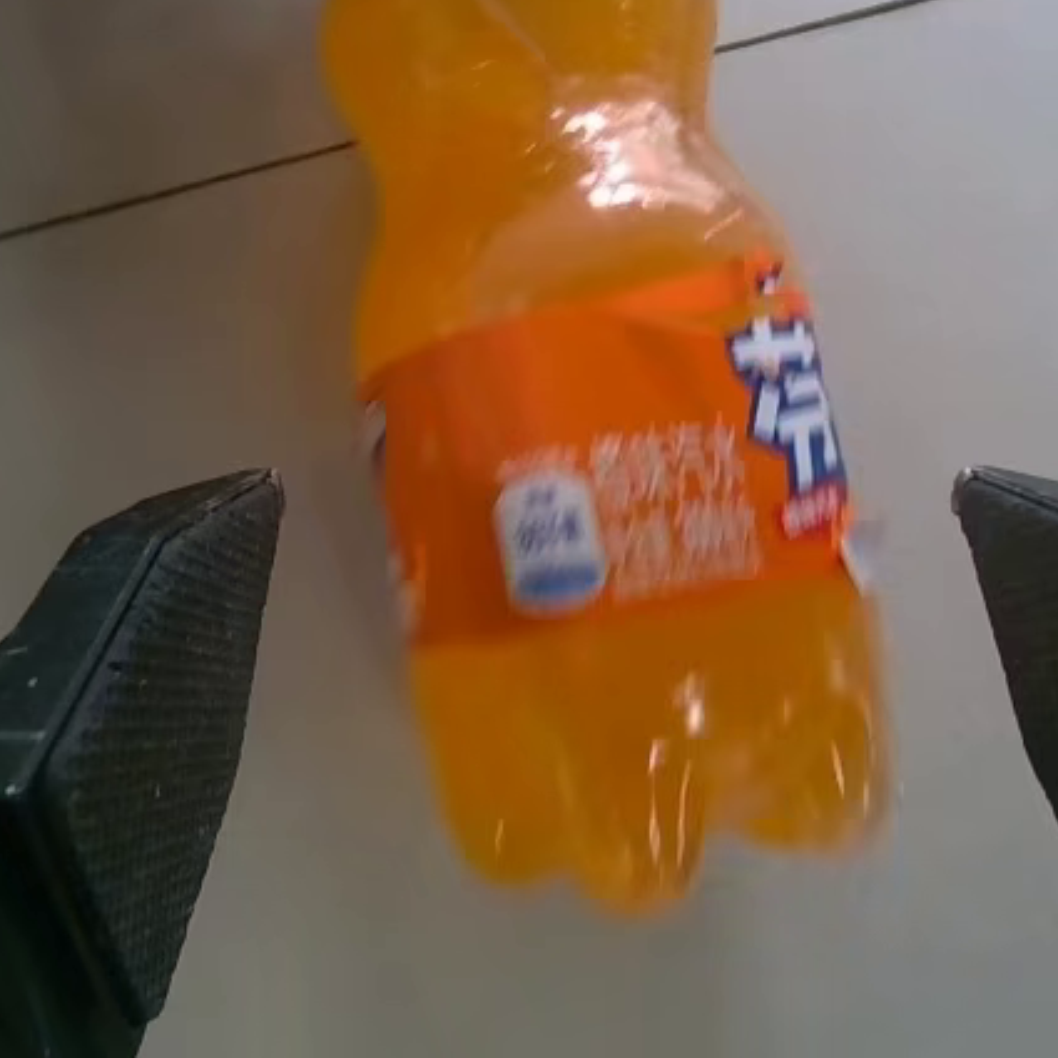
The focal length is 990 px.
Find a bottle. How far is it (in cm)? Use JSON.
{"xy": [641, 628], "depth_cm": 11.1}
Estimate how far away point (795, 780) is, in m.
0.117
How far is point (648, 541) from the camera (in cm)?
11.1
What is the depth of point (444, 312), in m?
0.116
